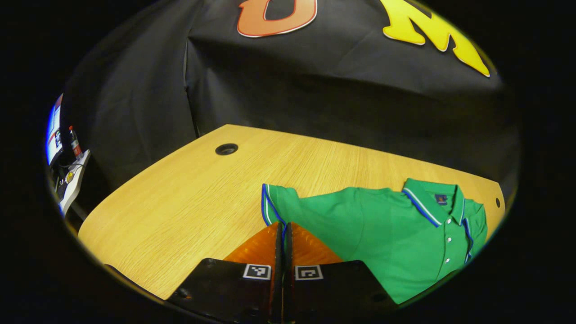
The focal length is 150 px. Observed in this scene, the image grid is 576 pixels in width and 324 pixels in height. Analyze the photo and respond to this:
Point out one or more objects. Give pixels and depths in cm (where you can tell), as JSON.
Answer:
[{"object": "sleeve", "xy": [276, 204]}, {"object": "counter", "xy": [180, 198], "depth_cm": 18.2}]

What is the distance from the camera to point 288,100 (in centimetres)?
34.2

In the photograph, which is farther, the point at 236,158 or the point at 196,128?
the point at 196,128

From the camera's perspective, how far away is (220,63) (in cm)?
31.8

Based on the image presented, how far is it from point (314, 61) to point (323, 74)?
42mm

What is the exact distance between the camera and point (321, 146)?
31.3cm

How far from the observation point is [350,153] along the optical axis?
29.1 cm

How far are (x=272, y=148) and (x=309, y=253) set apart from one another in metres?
0.26

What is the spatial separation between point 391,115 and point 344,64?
0.559 ft

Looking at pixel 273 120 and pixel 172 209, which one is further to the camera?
pixel 273 120

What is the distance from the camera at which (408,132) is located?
0.25m

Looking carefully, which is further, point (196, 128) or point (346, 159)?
point (196, 128)

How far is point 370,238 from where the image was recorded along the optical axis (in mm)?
147

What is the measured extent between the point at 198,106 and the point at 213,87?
121 mm

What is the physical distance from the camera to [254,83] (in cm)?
34.1

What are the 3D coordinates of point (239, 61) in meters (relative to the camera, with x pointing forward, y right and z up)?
(0.301, -0.139, 0.339)

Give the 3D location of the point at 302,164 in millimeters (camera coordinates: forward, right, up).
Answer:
(259, 28, -2)

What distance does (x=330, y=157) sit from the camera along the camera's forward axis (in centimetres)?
28.1
